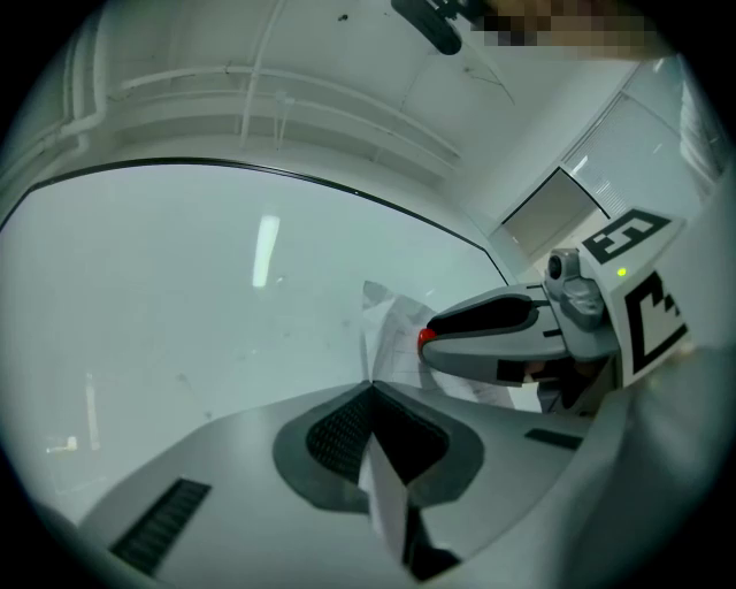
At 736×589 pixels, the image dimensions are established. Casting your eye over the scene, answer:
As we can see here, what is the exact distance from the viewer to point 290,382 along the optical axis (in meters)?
0.089

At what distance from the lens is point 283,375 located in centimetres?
8.9

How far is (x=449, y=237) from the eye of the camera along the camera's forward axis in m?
0.390

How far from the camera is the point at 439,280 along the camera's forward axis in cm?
24.6

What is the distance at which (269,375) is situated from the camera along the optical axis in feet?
0.280

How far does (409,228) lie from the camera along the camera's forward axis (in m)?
0.289

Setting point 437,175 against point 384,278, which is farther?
point 437,175

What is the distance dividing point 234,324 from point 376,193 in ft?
4.435

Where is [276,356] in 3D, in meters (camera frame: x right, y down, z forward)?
(-0.055, 0.037, 0.093)

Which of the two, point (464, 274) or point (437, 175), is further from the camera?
point (437, 175)

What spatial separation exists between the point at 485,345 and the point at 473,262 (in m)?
0.373

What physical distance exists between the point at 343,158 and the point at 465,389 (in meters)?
1.906

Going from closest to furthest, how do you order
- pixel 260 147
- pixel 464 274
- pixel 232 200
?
pixel 232 200, pixel 464 274, pixel 260 147

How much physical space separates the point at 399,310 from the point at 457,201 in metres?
2.427

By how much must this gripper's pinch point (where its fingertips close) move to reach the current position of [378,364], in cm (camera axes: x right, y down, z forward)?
(-0.1, 0.3, 2.3)

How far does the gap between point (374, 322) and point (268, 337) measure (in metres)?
0.083

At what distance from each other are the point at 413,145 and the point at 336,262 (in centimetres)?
216.2

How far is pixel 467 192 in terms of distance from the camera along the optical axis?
1824 millimetres

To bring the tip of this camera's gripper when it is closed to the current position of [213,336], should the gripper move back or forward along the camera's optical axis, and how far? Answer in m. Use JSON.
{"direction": "back", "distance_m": 0.032}

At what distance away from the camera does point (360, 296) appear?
15.2cm

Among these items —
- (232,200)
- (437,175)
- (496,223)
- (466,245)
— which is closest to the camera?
(232,200)

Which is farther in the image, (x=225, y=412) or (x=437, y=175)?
(x=437, y=175)

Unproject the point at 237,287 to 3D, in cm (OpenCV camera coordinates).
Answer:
(-8.8, -0.5, 10.0)

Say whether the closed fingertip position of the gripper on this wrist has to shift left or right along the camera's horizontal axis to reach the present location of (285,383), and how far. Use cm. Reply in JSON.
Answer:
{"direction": "left", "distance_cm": 5.6}

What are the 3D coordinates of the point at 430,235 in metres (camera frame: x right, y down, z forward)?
(0.122, -0.118, 0.326)

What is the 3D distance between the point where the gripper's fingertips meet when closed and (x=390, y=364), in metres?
0.028

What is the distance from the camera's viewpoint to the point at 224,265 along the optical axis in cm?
10.1
